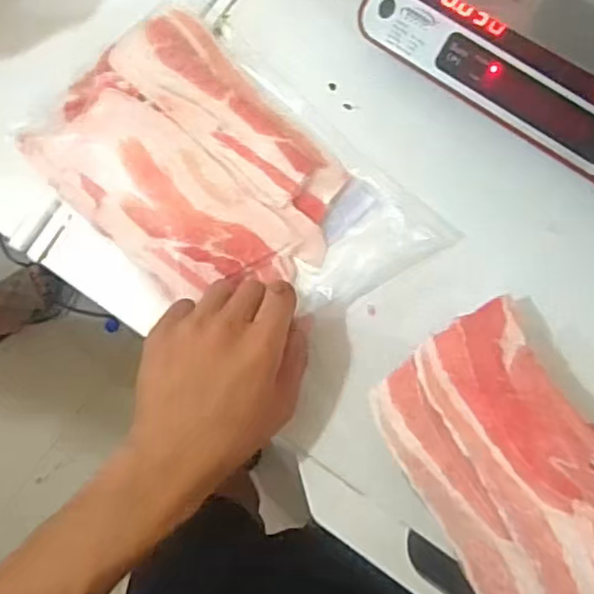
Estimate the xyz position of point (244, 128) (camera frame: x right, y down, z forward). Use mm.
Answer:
(-40, -128, 462)

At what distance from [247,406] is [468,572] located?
0.554 ft

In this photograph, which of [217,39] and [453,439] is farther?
[217,39]

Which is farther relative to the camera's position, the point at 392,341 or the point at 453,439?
the point at 392,341

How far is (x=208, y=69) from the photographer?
47.0 cm

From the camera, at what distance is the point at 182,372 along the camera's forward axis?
0.39m

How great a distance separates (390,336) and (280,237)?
10.7cm

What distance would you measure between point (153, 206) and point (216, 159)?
0.187 ft

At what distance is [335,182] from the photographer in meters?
0.46

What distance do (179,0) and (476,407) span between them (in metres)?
0.38

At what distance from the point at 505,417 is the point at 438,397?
0.04 meters

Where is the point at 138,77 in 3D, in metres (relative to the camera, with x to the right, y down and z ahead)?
(-0.121, -0.167, 0.459)

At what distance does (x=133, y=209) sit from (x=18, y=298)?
3.734 feet

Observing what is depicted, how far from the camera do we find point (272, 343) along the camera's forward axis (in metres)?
0.39

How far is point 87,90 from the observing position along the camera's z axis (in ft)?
1.52

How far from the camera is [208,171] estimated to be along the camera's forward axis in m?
0.45

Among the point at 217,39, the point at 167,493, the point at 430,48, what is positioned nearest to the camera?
the point at 167,493

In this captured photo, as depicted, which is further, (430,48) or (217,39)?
(217,39)

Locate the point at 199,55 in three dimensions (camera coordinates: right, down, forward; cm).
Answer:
(-7.7, -19.0, 47.1)

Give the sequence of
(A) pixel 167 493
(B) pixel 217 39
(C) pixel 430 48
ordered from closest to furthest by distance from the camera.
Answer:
(A) pixel 167 493 → (C) pixel 430 48 → (B) pixel 217 39

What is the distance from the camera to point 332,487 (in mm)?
466

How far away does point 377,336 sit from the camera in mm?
462

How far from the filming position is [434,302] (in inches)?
18.15
